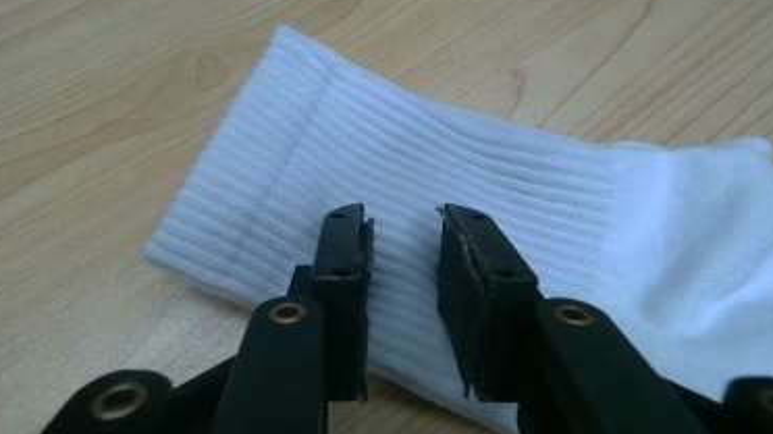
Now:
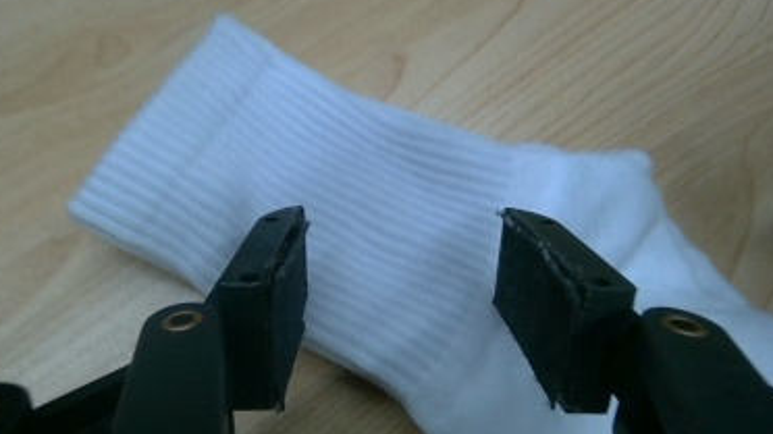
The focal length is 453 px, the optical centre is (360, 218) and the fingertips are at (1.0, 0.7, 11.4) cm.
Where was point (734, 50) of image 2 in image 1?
out of view
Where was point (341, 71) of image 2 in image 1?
[456, 91]
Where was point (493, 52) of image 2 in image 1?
[624, 64]
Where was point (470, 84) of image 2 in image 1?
[601, 101]
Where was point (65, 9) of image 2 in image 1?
[164, 30]
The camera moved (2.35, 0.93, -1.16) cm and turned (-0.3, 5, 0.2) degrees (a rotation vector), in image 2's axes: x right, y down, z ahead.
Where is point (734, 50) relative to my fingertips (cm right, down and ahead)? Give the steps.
In image 1: out of view, so can't triangulate
Depth ≈ 16.8 cm
Right of the camera ≈ 14.1 cm
Down from the camera ≈ -6.3 cm
Offset = (right, down, depth) - fingertips = (14.1, -6.3, 16.8) - (1.0, 0.7, 11.4) = (13.1, -7.0, 5.4) cm
Is that point where the fingertips would close? no
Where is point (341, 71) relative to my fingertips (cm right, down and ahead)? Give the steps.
In image 1: (456, 91)
Lens distortion: small
Corrected for the turn = (456, 91) rotated by (0.3, -5, -0.2) degrees = (415, 90)
Shift in x = 415 - 341 = 74 px
Pixels from centre = 415 - 360 = 55 px
Depth = (focal length · move right - pixels from centre · move ahead) / shift = (453 · 2.35 - 55 · (-1.16)) / 74 = (1064.55 - (-63.8)) / 74 = 1128.35 / 74 = 15.2 cm
Right of the camera = (x - centre x) · depth / focal length = (341 - 360) · 15.2 / 453 = -0.6 cm
Down from the camera = (y - centre y) · depth / focal length = (71 - 218) · 15.2 / 453 = -4.9 cm
Offset = (right, down, depth) - fingertips = (-0.6, -4.9, 15.2) - (1.0, 0.7, 11.4) = (-1.6, -5.6, 3.8) cm
Is that point where the fingertips would close? no
